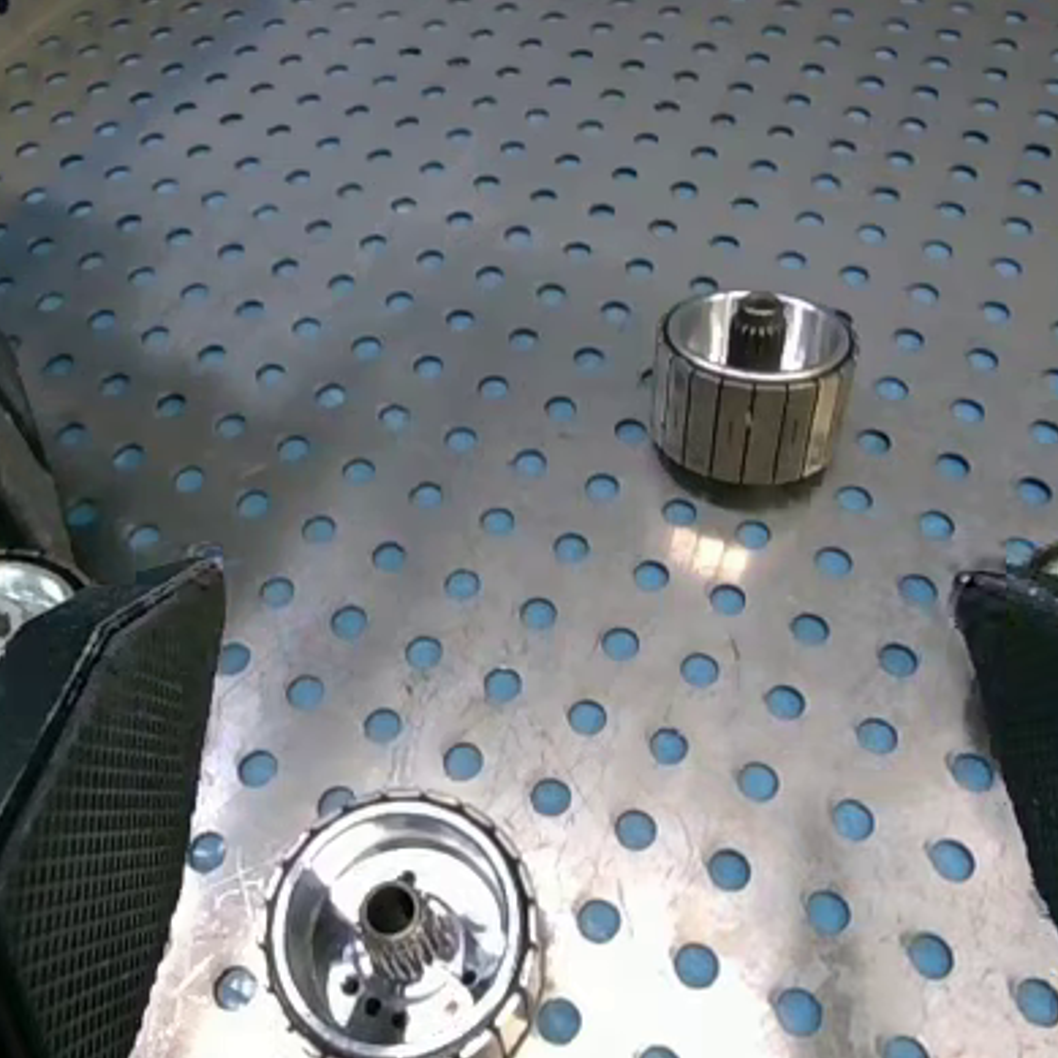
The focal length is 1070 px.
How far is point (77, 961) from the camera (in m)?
0.067
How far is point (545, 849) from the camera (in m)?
0.170
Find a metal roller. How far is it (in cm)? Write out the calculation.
Position in the image: (752, 368)
Opposite edges: (739, 481), (763, 292)
Apparent span = sqrt((763 - 739)**2 + (481 - 292)**2) = 191 px
Actual span ~ 3.6 cm
Distance = focal length * actual span / apparent span = 1070 * 3.6 / 191 = 20.2 cm
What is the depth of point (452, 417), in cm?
22.5
